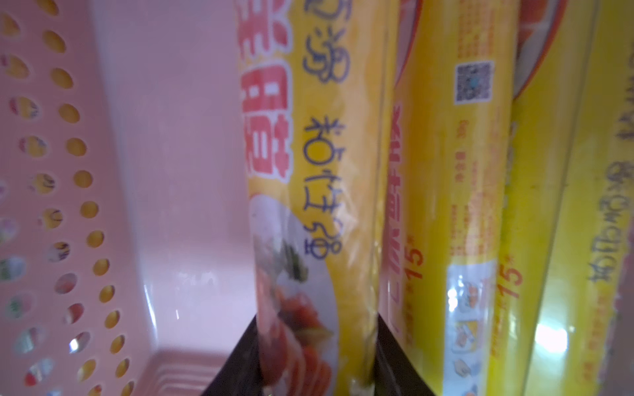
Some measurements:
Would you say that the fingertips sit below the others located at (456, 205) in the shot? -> Yes
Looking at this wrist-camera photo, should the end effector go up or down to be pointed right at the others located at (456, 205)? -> Up
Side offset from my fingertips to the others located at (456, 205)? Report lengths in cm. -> 4.9cm to the right
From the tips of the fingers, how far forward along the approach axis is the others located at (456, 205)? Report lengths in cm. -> 0.5cm
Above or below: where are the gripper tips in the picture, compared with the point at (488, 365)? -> Above
